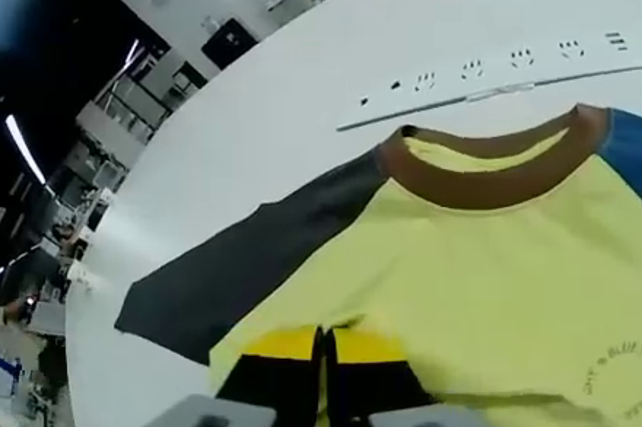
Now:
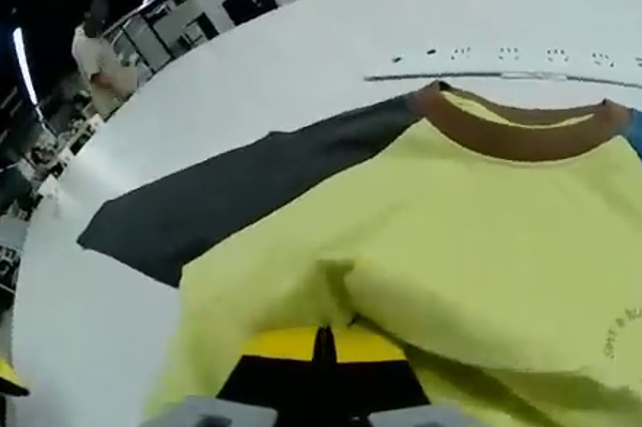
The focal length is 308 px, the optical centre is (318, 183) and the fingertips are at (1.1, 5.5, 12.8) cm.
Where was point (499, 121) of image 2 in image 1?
[467, 168]
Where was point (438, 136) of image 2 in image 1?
[407, 195]
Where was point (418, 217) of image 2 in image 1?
[397, 285]
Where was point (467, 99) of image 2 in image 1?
[433, 143]
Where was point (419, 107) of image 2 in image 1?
[386, 165]
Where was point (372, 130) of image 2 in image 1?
[346, 196]
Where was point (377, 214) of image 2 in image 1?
[364, 284]
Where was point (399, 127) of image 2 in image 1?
[369, 191]
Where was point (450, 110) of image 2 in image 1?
[415, 164]
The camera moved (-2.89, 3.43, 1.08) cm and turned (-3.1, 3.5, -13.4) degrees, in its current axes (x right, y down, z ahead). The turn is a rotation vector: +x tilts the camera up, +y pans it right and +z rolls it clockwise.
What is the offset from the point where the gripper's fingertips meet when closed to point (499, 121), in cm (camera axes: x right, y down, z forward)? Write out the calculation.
Match in image 1: (467, 168)
Lens distortion: too large to triangulate
Estimated depth ≈ 14.1 cm
Right of the camera ≈ 9.6 cm
Down from the camera ≈ -3.3 cm
From the fingertips = (right, down, depth) - fingertips = (9.6, -3.3, 14.1) - (1.1, 5.5, 12.8) = (8.5, -8.8, 1.3) cm
Would the fingertips close on that exact spot? no
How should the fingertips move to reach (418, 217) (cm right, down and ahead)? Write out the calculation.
Match in image 1: (397, 285)
Lens distortion: small
Corrected for the turn = (397, 285) rotated by (3.1, -3.5, 13.4) degrees = (353, 279)
Parallax in x = 353 - 418 = -65 px
Pixels from centre = 353 - 318 = 35 px
Depth = (focal length × move right - pixels from centre × move ahead) / parallax = (308 × (-2.89) - 35 × 1.08) / (-65) = (-890.12 - 37.8) / (-65) = -927.92 / (-65) = 14.3 cm
Right of the camera ≈ 4.8 cm
Down from the camera ≈ 1.7 cm
From the fingertips = (right, down, depth) - fingertips = (4.8, 1.7, 14.3) - (1.1, 5.5, 12.8) = (3.7, -3.8, 1.5) cm
Would the fingertips close on that exact spot? no
